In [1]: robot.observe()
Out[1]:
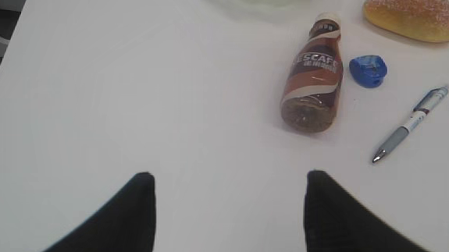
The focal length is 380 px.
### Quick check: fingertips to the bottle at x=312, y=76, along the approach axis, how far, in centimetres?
27.3 cm.

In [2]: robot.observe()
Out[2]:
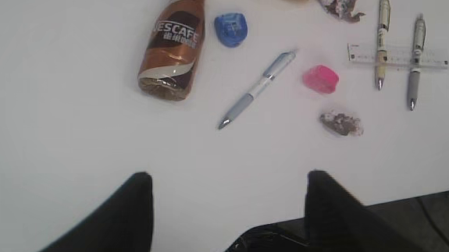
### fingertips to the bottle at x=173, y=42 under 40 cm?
Yes.

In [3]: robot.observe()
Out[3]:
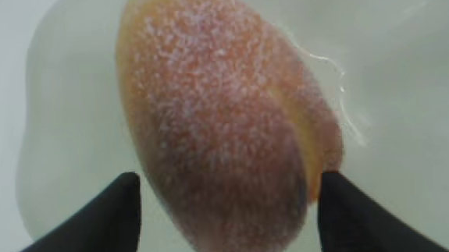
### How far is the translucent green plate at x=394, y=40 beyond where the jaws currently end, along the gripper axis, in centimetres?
9.4 cm.

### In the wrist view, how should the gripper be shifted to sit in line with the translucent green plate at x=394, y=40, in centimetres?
Right by 8.5 cm, up by 2.9 cm.

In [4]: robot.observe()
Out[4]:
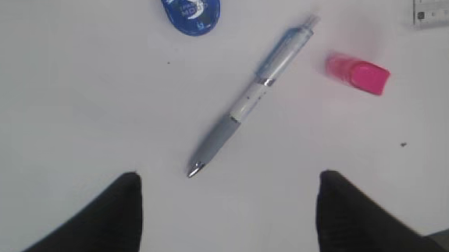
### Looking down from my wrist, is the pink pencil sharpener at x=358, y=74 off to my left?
No.

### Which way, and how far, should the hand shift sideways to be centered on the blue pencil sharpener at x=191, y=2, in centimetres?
Left by 2.4 cm.

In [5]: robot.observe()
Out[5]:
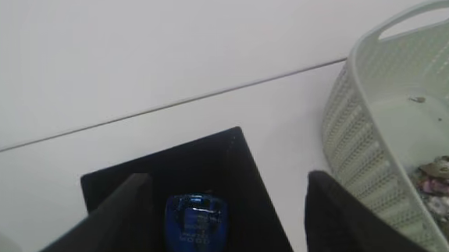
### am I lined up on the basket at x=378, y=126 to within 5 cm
No.

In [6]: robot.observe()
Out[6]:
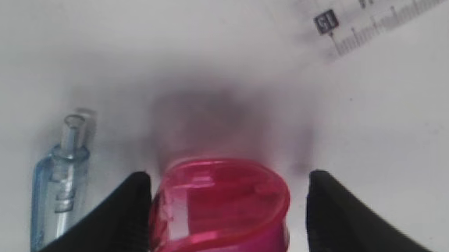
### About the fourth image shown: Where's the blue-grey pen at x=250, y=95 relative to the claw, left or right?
Right.

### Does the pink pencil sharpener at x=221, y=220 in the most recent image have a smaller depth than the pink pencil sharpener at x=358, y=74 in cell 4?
Yes.

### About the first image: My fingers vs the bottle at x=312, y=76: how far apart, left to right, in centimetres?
Right by 8.7 cm.

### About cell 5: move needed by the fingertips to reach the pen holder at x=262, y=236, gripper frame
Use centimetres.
Right by 1.4 cm, down by 3.9 cm, forward by 2.8 cm.

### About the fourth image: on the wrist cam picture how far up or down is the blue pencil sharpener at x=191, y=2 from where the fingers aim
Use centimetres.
Up by 4.1 cm.

